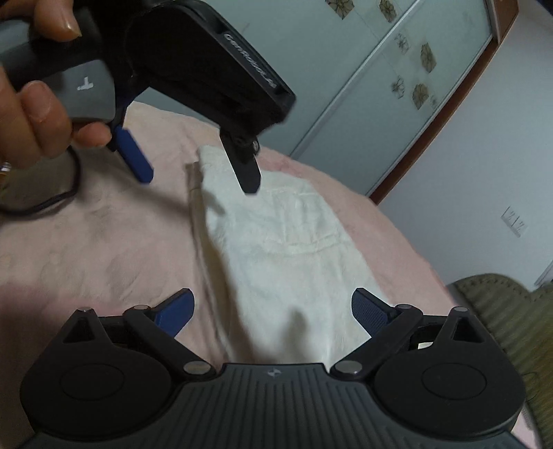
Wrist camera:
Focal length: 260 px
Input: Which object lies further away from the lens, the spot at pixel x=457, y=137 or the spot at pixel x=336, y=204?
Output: the spot at pixel x=457, y=137
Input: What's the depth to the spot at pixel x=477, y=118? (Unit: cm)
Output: approx. 120.3 cm
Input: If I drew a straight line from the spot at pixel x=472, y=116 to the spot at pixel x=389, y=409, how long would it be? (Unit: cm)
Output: approx. 193.0 cm
